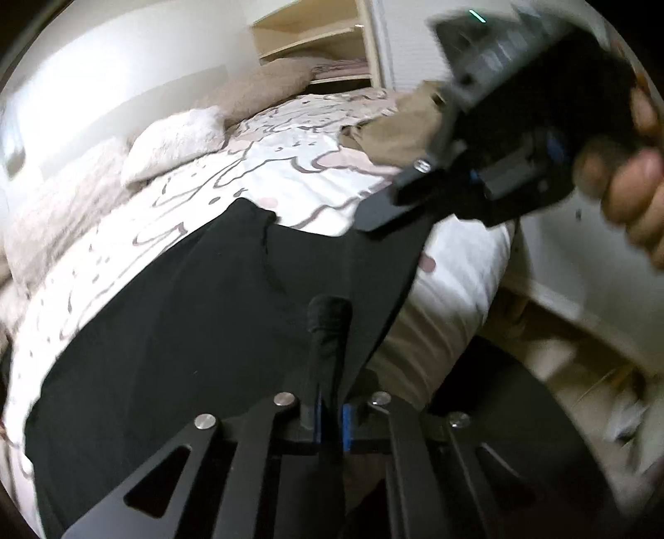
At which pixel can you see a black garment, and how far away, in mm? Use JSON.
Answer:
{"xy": [186, 331], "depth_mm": 191}

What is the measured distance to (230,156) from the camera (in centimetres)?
58.5

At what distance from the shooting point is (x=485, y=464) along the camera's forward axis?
0.047 m

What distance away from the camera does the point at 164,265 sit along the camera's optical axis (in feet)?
0.857

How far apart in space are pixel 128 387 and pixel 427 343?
24.9cm

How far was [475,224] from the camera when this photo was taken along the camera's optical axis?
0.213 m

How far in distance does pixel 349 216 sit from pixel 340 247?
54 millimetres

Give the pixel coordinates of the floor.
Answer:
(581, 373)

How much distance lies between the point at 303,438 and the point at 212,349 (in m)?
0.136

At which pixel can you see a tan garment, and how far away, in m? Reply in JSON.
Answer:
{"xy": [398, 128], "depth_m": 0.299}

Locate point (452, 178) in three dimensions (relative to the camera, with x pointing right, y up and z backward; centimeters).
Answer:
(5.1, 4.3, -9.0)

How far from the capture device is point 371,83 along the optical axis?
2.989 ft

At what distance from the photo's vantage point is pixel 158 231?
1.209 feet

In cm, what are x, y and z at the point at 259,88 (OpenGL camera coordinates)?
(-34.9, 96.3, -95.9)

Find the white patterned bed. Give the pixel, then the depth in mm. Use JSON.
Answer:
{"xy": [290, 174], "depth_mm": 392}

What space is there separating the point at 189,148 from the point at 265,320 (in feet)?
2.474

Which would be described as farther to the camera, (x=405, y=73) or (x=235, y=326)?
(x=405, y=73)

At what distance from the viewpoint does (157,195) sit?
0.535 meters

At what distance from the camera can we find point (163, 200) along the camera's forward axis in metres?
0.486

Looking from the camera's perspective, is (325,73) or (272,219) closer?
(272,219)
